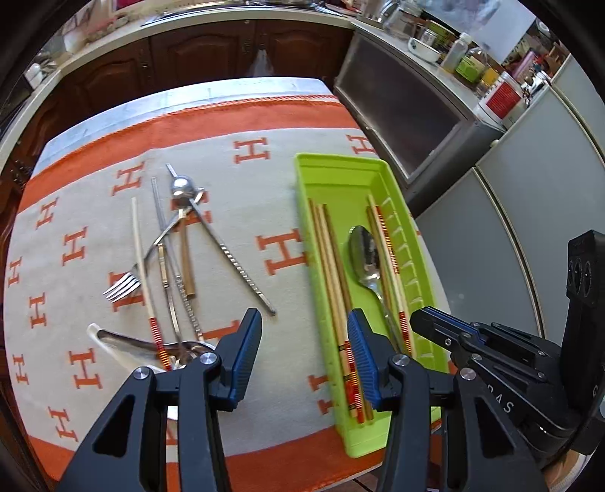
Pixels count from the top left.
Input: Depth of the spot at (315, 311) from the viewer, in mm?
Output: Approximately 219 mm.
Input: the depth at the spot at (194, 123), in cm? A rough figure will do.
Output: Close to 28 cm.
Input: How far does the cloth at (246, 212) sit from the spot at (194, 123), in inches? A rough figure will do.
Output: Approximately 7 in.
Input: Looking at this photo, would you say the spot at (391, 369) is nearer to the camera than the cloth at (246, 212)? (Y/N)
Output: Y
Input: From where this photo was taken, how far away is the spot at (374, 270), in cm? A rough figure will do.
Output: Maybe 23 cm.
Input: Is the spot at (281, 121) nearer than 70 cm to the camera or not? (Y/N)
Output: Y
